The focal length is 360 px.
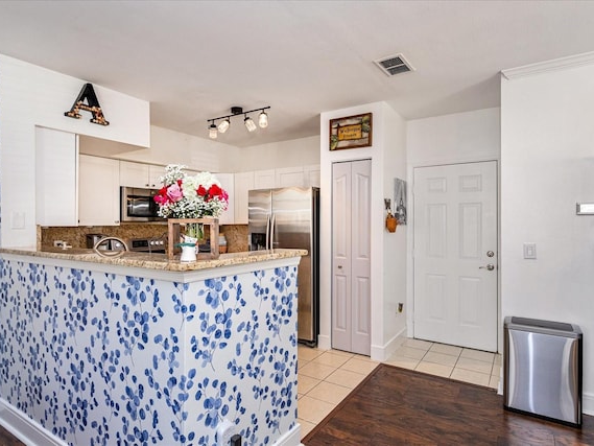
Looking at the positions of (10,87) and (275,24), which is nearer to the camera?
(275,24)

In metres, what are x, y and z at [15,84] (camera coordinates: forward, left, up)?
(2.62, 2.04, 1.00)

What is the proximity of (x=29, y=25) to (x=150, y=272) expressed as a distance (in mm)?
1800

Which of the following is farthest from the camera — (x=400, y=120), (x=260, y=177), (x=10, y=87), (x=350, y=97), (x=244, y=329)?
(x=260, y=177)

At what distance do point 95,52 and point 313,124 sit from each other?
247cm

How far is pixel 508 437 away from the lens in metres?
2.34

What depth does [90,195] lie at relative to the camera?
3777 millimetres

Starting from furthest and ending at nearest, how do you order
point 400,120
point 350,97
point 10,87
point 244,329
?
point 400,120, point 350,97, point 10,87, point 244,329

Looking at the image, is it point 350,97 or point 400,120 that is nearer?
point 350,97

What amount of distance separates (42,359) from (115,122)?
6.59ft

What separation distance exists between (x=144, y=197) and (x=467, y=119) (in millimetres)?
3735

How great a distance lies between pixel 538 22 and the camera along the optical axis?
219 centimetres

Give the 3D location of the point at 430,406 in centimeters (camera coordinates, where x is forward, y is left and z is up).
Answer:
(272, -100, -137)

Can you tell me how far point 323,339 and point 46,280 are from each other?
2749 mm

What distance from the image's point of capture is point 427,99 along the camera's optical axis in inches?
139

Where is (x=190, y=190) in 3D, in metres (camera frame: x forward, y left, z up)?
(1.80, 0.53, 0.16)

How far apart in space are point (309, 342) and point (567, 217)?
269 centimetres

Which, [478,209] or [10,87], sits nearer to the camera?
[10,87]

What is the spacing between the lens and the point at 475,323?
3943 millimetres

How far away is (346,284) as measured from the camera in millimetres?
3908

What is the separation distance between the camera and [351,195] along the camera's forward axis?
386 centimetres

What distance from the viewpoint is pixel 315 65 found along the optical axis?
276 centimetres

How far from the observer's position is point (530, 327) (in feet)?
8.56
